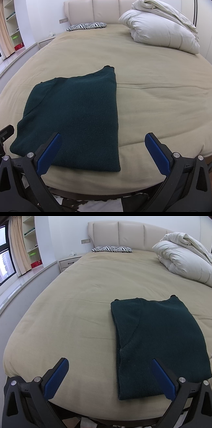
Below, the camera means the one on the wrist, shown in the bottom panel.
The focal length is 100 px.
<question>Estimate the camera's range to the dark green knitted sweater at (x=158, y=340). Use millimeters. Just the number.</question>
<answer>187</answer>
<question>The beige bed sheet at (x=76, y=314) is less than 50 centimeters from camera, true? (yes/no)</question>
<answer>Yes.</answer>
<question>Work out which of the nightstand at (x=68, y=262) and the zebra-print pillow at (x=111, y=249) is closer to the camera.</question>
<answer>zebra-print pillow</answer>
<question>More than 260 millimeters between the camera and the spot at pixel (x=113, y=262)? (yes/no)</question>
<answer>Yes.</answer>
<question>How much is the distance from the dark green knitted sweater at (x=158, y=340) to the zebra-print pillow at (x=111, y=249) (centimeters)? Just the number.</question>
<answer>140.5</answer>
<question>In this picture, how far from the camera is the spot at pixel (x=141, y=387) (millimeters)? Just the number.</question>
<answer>127</answer>
